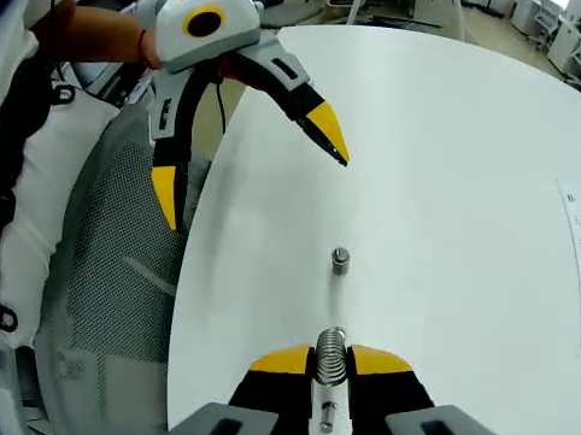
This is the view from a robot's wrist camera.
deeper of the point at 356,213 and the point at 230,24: the point at 356,213
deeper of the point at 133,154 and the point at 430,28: the point at 430,28
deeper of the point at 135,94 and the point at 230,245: the point at 135,94
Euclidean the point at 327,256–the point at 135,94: 1685mm
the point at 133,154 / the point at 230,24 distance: 231mm
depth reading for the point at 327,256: 279mm
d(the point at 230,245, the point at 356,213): 157mm
